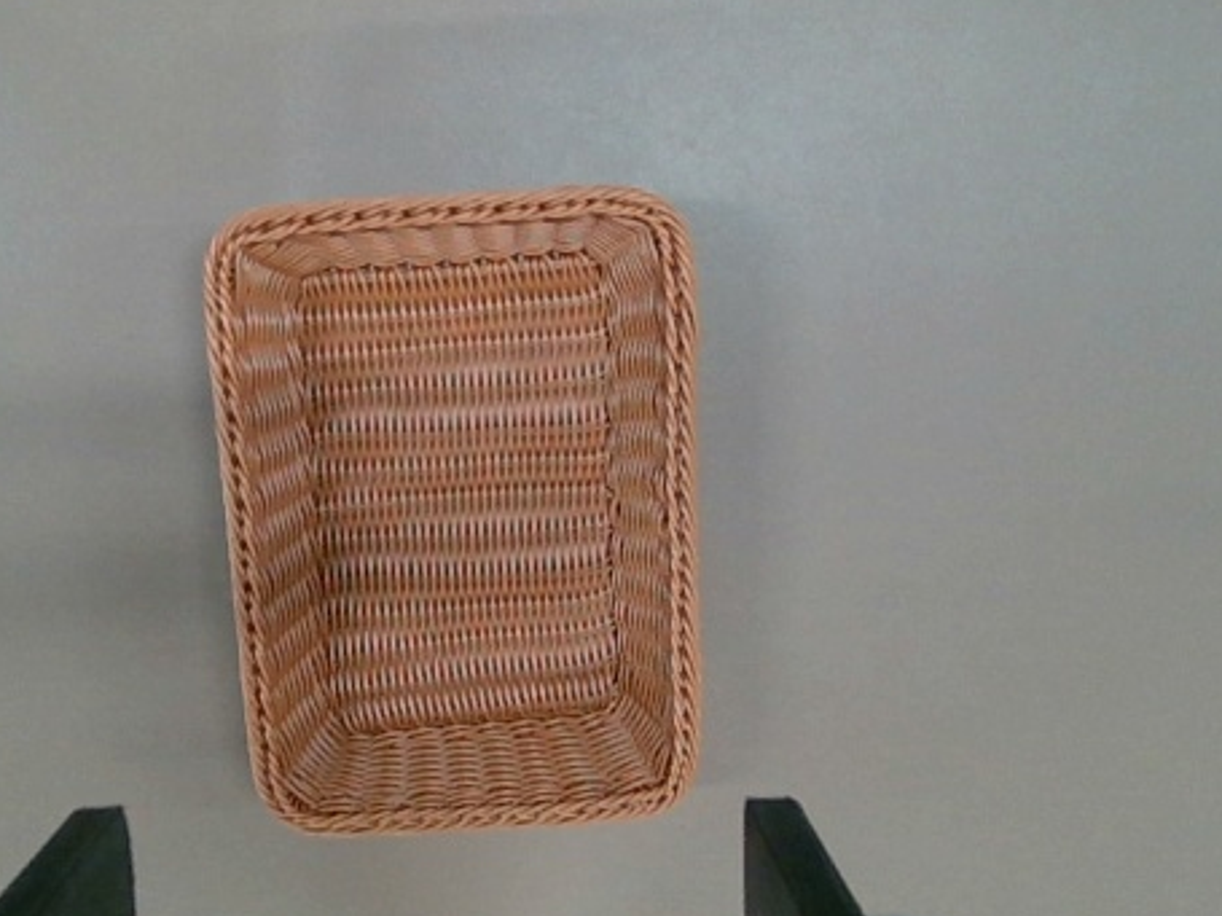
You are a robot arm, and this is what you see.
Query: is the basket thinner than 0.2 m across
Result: no
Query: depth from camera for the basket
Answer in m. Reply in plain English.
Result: Approximately 0.585 m.
